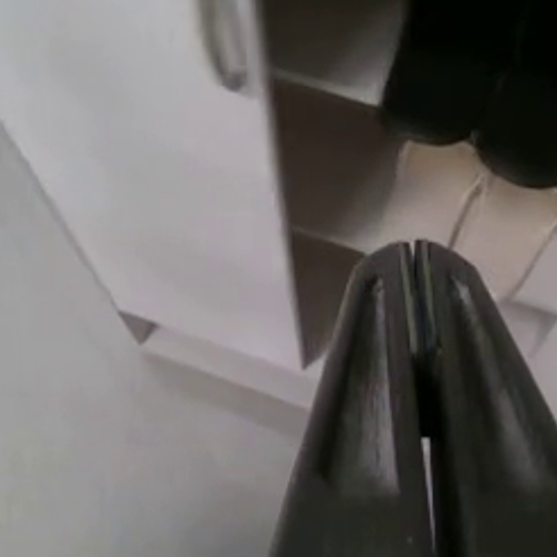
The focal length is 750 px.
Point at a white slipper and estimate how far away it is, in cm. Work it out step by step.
Position in the image: (512, 218)
Edges: (469, 207), (540, 252)
Size in pixels = √((540 − 469)² + (252 − 207)²) = 84 px
Real size ≈ 8.9 cm
Distance = focal length × real size / size in pixels = 750 × 8.9 / 84 = 79.5 cm
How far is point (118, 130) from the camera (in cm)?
61.7
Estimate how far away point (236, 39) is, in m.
0.478
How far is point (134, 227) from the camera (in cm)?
77.4
